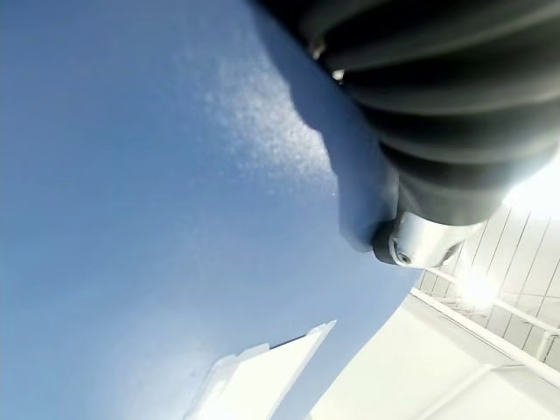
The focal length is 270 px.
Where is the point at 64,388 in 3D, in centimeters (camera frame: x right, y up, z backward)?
(-5.9, -4.4, -7.3)

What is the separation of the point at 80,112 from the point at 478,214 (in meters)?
0.09

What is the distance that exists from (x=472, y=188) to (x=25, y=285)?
0.10 metres

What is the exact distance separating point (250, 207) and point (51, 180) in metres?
0.04

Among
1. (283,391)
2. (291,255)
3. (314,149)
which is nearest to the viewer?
(314,149)

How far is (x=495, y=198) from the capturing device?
0.07 meters

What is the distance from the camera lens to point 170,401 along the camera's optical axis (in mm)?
100

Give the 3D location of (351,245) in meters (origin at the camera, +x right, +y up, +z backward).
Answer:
(0.025, -0.008, -0.107)

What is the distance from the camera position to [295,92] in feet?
0.20

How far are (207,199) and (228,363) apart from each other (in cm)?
7.1

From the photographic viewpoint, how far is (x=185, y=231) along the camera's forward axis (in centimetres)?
7.0

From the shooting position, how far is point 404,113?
2.38 inches

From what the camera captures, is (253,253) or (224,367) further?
(224,367)

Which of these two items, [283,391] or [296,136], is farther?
[283,391]

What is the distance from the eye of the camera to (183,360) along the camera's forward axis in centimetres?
9.2

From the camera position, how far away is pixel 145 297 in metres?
0.07

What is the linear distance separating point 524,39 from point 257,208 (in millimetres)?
62

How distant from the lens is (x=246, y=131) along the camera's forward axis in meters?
0.06

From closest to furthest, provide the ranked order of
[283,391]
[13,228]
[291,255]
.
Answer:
[13,228]
[291,255]
[283,391]

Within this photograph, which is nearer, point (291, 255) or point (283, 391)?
point (291, 255)

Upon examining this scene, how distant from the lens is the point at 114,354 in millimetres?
76

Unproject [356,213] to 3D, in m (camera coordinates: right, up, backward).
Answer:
(0.024, 0.004, -0.098)
